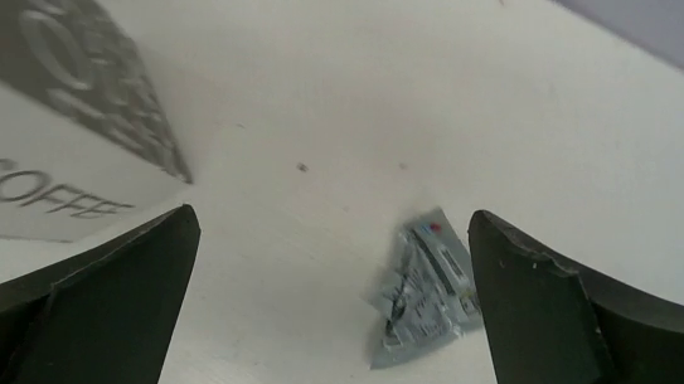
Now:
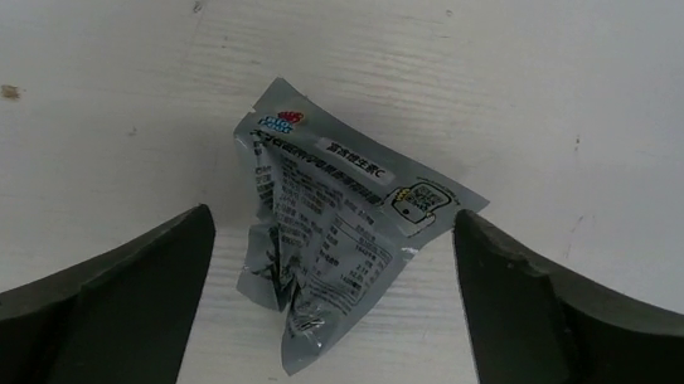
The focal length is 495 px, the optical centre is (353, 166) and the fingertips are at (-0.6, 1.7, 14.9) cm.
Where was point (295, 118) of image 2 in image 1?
[436, 229]
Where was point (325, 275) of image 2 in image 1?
[413, 319]
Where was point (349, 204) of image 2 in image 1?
[436, 289]
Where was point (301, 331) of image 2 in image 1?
[388, 347]
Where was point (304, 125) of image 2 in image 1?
[438, 234]
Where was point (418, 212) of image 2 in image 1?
[472, 307]
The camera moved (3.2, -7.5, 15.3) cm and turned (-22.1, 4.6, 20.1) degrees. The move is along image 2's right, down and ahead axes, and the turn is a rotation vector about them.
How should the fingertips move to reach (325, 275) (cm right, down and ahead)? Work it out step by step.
Match in image 1: (413, 319)
Lens distortion: small
Corrected for the turn = (413, 319) rotated by (22.1, -4.6, -20.1) degrees = (386, 105)
Parallax in y = 105 - 275 = -170 px
Pixels from centre = 105 - 166 = -61 px
Depth = (focal length × move down - pixels from centre × move ahead) / parallax = (495 × (-7.5) - (-61) × 15.3) / (-170) = (-3712.5 - (-933.3)) / (-170) = -2779.2 / (-170) = 16.3 cm
Right of the camera = (x - centre x) × depth / focal length = (325 - 353) × 16.3 / 495 = -0.9 cm
Down from the camera = (y - centre y) × depth / focal length = (275 - 166) × 16.3 / 495 = 3.6 cm
From the fingertips = (right, down, depth) - fingertips = (-0.9, 3.6, 16.3) - (-0.6, 1.7, 14.9) = (-0.3, 1.9, 1.4) cm
Between the fingers? no
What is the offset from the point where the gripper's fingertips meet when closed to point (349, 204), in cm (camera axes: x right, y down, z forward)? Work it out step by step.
Match in image 1: (436, 289)
Lens distortion: small
Corrected for the turn = (436, 289) rotated by (22.1, -4.6, -20.1) degrees = (398, 70)
Parallax in y = 70 - 204 = -134 px
Pixels from centre = 70 - 166 = -96 px
Depth = (focal length × move down - pixels from centre × move ahead) / parallax = (495 × (-7.5) - (-96) × 15.3) / (-134) = (-3712.5 - (-1468.8)) / (-134) = -2243.7 / (-134) = 16.7 cm
Right of the camera = (x - centre x) × depth / focal length = (349 - 353) × 16.7 / 495 = -0.1 cm
Down from the camera = (y - centre y) × depth / focal length = (204 - 166) × 16.7 / 495 = 1.3 cm
From the fingertips = (right, down, depth) - fingertips = (-0.1, 1.3, 16.7) - (-0.6, 1.7, 14.9) = (0.5, -0.4, 1.8) cm
Between the fingers? maybe
